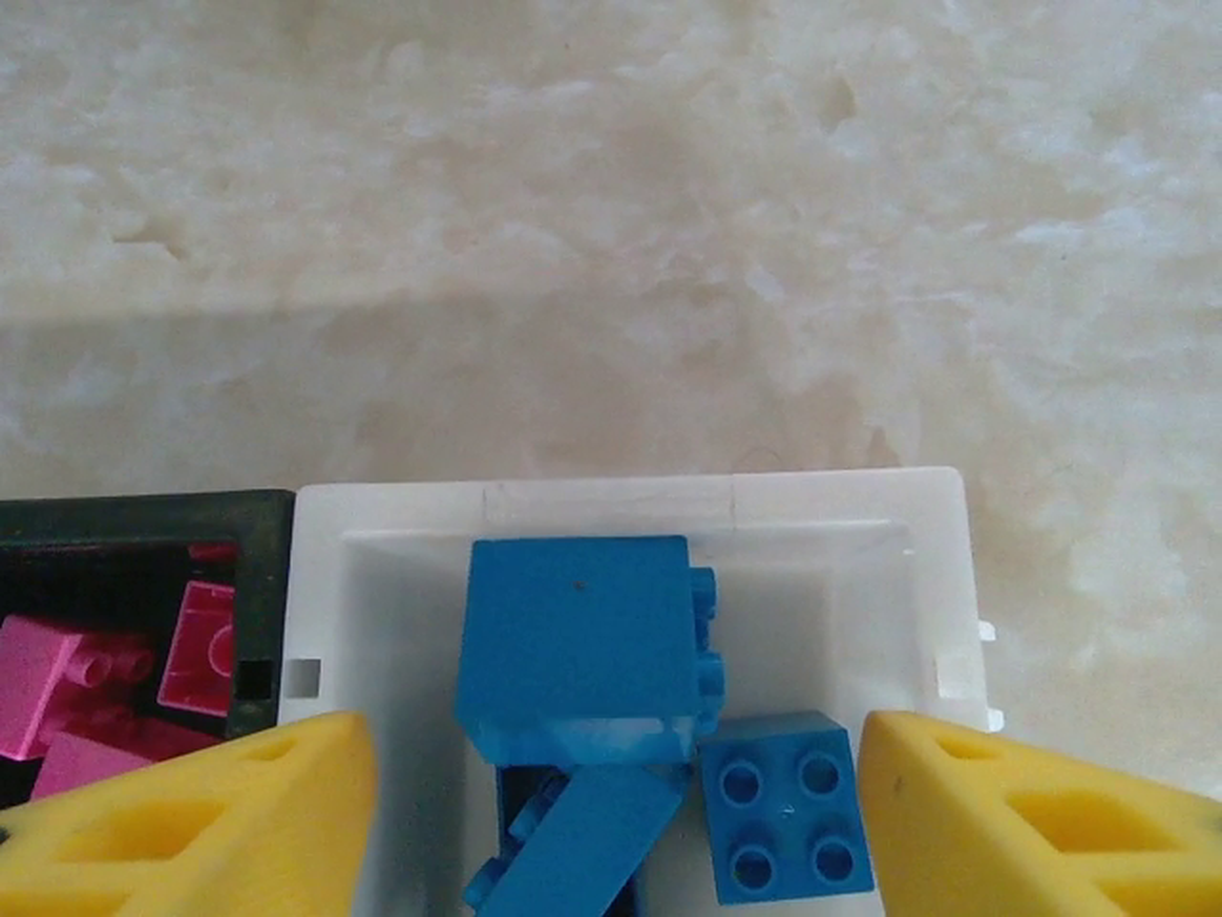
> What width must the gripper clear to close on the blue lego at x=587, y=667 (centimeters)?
4.5
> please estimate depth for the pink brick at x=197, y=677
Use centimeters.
19.1
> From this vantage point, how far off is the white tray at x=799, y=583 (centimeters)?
20.1
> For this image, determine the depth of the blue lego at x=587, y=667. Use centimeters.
12.6
